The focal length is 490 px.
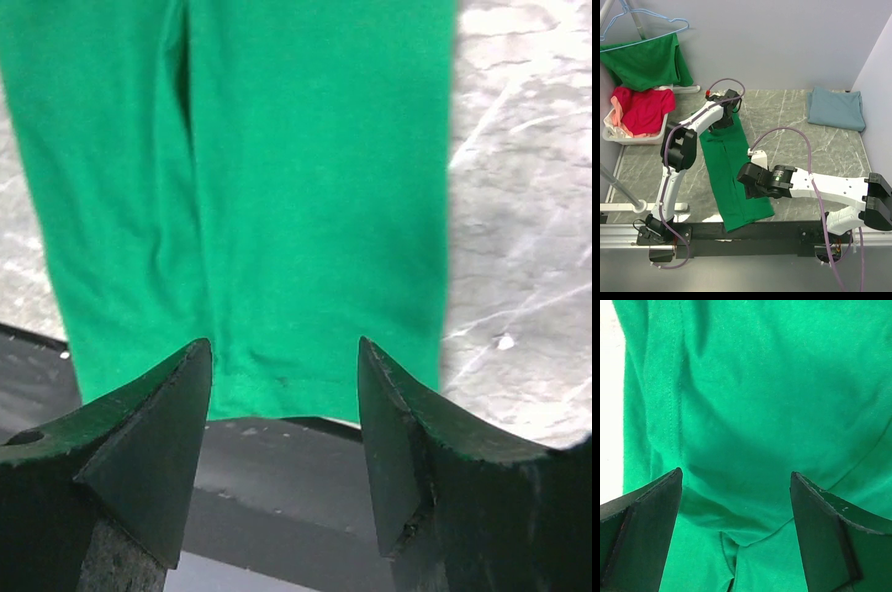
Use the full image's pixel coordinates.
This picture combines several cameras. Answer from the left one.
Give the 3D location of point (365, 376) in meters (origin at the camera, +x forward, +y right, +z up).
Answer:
(0.129, 0.018, -0.021)

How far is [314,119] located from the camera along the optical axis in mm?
218

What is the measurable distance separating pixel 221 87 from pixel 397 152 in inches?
3.35

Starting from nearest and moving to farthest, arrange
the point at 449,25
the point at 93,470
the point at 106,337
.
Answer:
the point at 93,470, the point at 449,25, the point at 106,337

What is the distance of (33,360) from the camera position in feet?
0.937

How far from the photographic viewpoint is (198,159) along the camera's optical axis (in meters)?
0.229

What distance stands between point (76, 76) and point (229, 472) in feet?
0.743

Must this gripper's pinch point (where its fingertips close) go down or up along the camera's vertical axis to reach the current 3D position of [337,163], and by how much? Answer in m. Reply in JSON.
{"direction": "up", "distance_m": 0.079}

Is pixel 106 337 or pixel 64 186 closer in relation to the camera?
pixel 64 186

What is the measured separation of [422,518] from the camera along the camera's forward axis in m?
0.072

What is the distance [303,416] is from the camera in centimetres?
27.4

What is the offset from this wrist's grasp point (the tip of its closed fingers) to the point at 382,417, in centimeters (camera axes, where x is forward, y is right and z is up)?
(-4.7, 2.3, -0.8)

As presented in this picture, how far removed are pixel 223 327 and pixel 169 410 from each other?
0.153 metres

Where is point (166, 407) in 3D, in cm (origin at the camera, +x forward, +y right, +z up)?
(10.2, -2.7, -2.4)

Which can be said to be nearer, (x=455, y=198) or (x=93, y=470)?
(x=93, y=470)

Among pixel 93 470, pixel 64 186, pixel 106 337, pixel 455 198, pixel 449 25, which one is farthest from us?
pixel 106 337

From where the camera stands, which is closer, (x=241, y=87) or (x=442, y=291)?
(x=241, y=87)

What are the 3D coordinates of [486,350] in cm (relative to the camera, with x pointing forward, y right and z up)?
(24.6, 9.7, -2.8)

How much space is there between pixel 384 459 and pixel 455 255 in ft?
0.503

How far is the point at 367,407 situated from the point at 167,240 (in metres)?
0.156

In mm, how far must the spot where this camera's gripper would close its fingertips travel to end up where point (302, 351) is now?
109

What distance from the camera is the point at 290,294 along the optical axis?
247 millimetres

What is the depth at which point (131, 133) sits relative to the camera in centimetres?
23.0

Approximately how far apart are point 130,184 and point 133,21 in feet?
0.238

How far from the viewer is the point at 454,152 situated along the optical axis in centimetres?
21.7

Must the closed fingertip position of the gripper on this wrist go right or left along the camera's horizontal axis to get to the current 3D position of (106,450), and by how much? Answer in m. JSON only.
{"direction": "left", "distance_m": 0.024}

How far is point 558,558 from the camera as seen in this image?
0.130ft
